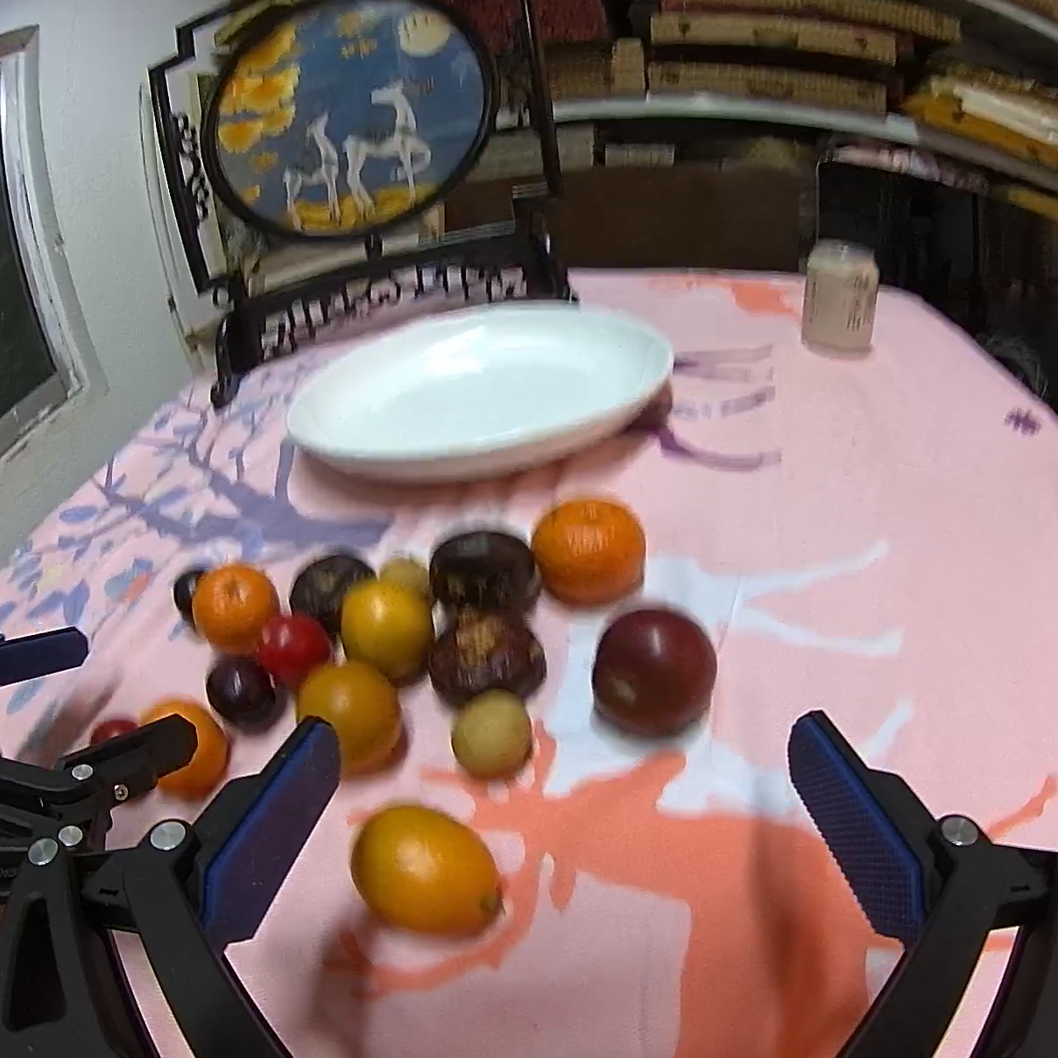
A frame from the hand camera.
If a torch held at the camera lights two identical objects, which ends up lit more weakly, the small red fruit at pixel <294, 643> or the pale drink can at pixel <844, 279>?
A. the small red fruit B. the pale drink can

B

Turn this picture through a full turn: is the small red fruit at pixel <294, 643> then on the right or left of it?
A. right B. left

B

At a constant speed, which of the round deer painting at pixel <338, 129> or the small red fruit at pixel <294, 643> would the camera reach later if heading straight for it?
A. the round deer painting B. the small red fruit

A

To put the small orange fruit at pixel <591, 544> on the opposite side of the pale drink can at pixel <844, 279> in the camera's view, should it be moved right or left?
A. right B. left

A

Suppose the round deer painting at pixel <338, 129> gets packed so it sits right over the pale drink can at pixel <844, 279>. In the photo, does the round deer painting at pixel <338, 129> move right or left?
A. right B. left

A

When rendering a z-buffer whose values increase with distance from the camera, which has the larger value, the small orange fruit at pixel <591, 544> or the round deer painting at pixel <338, 129>?
A. the small orange fruit B. the round deer painting

B

